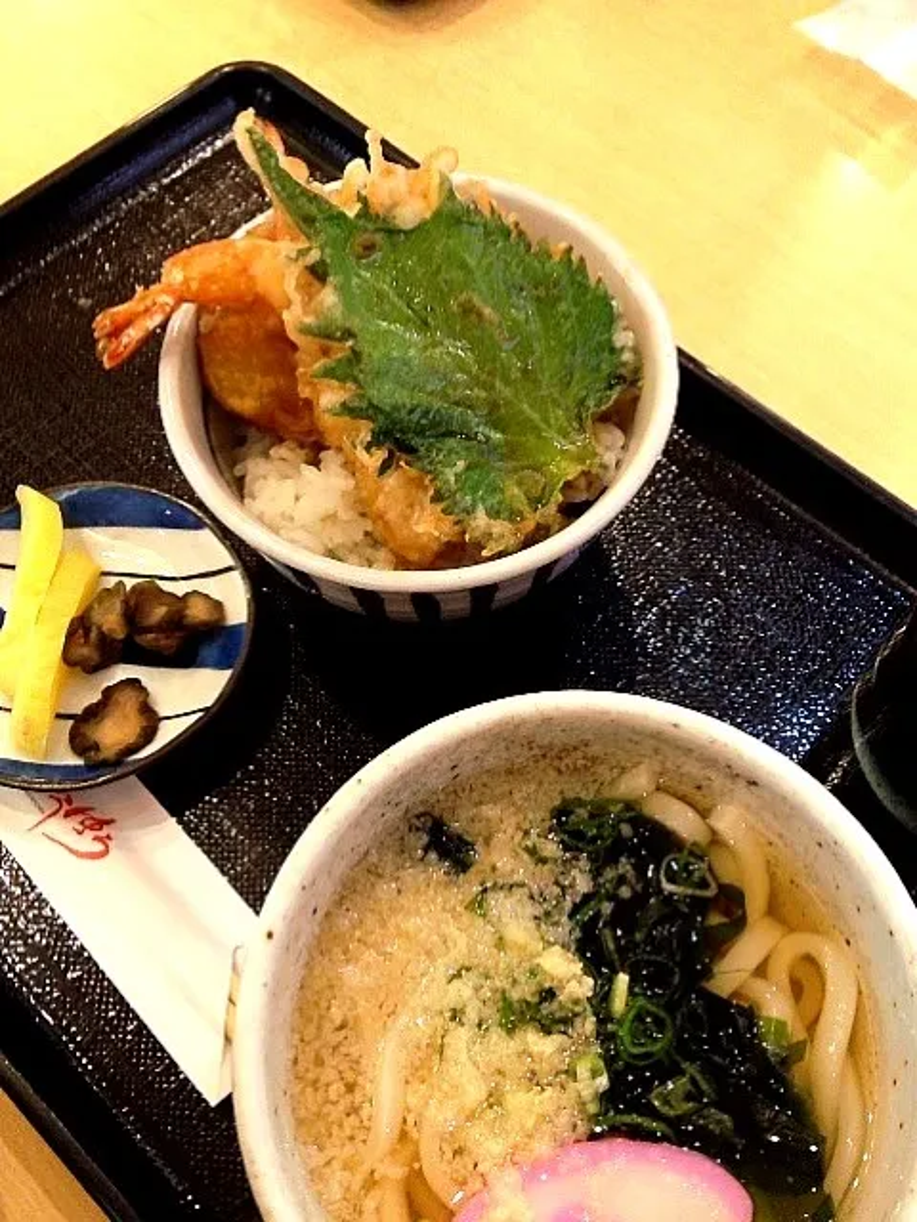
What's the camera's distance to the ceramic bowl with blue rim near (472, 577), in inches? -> About 18.7 in.
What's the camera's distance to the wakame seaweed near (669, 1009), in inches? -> About 16.9 in.
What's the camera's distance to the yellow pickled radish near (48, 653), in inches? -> About 20.2 in.
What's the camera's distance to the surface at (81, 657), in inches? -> About 20.3 in.
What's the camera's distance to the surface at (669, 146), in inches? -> About 25.4 in.
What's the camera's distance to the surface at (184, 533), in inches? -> About 21.3 in.
